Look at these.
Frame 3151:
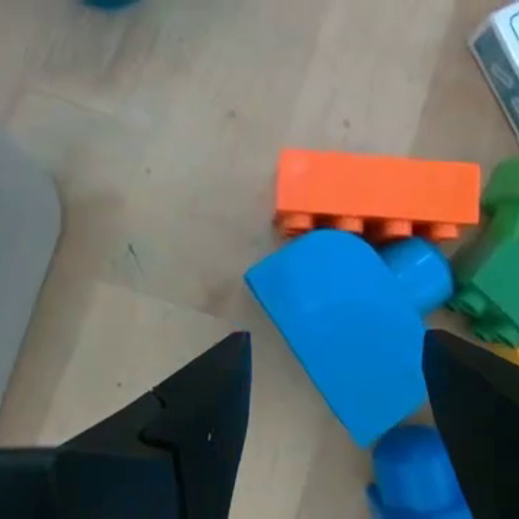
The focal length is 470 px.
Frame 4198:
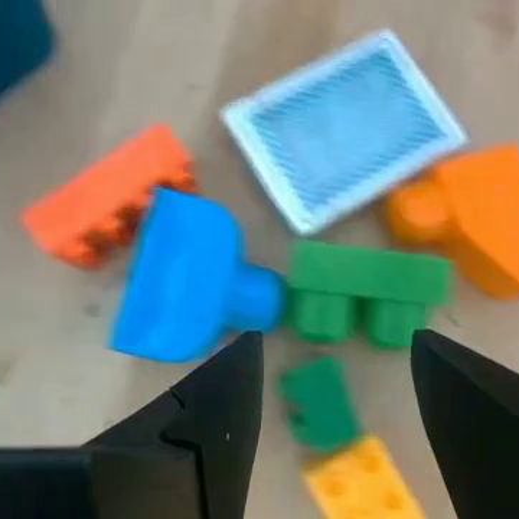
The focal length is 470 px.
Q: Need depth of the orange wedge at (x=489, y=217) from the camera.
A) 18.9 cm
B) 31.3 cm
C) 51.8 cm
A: A
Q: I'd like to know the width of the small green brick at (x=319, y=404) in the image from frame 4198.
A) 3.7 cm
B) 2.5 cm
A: B
